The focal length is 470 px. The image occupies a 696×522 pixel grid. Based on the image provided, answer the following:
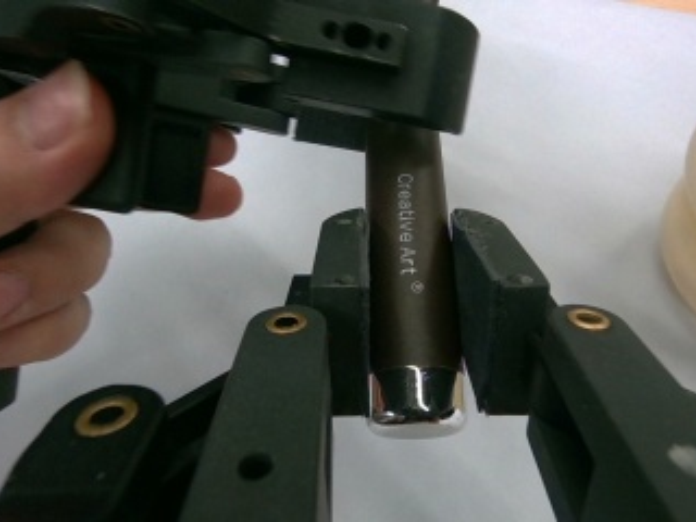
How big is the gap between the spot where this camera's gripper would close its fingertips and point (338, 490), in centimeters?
9.4

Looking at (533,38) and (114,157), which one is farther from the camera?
(533,38)

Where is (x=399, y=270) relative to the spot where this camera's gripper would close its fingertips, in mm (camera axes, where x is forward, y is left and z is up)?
(-29, 6, 5)

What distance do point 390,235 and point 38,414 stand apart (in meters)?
0.211

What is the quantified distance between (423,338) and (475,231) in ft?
0.072

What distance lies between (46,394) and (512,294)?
0.762 ft

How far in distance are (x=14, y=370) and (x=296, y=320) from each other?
0.111 metres

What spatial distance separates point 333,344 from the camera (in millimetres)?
73

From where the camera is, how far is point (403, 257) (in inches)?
3.30

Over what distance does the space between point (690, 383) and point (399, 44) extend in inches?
5.98

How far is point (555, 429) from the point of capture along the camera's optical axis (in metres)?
0.068

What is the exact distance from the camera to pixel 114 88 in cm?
10.3

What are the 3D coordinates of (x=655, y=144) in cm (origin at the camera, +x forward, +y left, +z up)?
(22.2, -15.1, 5.7)

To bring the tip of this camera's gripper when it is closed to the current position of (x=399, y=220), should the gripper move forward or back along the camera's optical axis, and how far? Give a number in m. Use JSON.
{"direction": "back", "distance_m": 0.024}

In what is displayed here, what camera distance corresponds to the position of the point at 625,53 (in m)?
0.271

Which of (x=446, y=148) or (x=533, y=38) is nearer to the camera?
(x=446, y=148)

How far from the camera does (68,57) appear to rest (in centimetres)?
9.6

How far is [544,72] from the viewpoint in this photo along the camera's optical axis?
0.910ft

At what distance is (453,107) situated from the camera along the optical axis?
0.321 ft

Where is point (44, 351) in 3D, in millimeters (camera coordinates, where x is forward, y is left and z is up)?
(132, 82, -24)

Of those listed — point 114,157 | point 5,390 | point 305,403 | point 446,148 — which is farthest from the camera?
point 446,148

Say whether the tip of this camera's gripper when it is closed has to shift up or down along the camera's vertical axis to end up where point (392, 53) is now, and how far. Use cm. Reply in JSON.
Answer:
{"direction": "up", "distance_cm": 4.5}

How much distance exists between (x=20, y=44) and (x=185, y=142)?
0.160ft

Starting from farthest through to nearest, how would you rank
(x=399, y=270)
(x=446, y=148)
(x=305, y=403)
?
1. (x=446, y=148)
2. (x=399, y=270)
3. (x=305, y=403)

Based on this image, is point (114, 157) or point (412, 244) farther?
point (114, 157)

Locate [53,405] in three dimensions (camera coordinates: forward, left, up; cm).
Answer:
(22.0, 13.2, -6.5)

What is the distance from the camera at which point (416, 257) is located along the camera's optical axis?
0.275 ft
